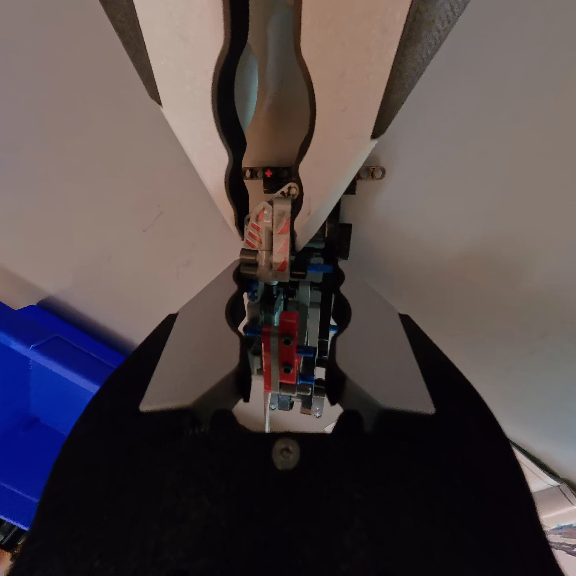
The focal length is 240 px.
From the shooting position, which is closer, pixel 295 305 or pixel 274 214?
pixel 274 214

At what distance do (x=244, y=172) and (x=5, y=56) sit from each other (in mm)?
181

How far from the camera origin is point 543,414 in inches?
8.17

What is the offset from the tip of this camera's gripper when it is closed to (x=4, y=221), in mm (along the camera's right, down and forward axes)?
(-267, -48, 75)

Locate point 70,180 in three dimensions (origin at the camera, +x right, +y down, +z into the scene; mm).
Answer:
(-176, -87, 196)

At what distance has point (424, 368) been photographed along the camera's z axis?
0.073 m

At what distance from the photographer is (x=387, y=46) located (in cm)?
6.0

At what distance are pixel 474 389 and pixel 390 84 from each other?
87mm

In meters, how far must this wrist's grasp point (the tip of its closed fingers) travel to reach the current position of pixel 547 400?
0.245

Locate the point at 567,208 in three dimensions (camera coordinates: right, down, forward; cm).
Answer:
(16.4, -4.7, 14.2)

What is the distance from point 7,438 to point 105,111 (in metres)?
0.497

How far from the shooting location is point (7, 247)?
0.241 meters

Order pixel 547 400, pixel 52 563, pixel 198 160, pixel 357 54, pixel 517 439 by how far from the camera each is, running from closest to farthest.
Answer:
pixel 52 563 → pixel 357 54 → pixel 198 160 → pixel 547 400 → pixel 517 439

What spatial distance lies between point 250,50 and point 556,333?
259 millimetres

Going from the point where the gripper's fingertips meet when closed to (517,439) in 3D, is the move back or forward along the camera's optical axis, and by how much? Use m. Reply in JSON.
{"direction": "forward", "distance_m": 0.073}

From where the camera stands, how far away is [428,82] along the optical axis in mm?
130

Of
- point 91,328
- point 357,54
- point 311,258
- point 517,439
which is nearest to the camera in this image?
point 357,54

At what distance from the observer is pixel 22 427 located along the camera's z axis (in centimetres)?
37.9

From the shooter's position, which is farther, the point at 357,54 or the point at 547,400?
the point at 547,400

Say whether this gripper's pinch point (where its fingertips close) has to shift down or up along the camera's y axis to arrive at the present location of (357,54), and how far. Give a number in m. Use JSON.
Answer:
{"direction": "up", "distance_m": 0.046}

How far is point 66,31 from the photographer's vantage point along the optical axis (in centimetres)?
15.1

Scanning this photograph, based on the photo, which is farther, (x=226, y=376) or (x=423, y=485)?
(x=226, y=376)

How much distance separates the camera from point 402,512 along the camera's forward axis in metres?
0.042

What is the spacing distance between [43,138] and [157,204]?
9.6 centimetres

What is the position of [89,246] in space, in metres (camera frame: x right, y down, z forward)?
(-0.182, -0.038, 0.222)

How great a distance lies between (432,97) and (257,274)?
136mm

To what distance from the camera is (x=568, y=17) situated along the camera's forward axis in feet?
0.363
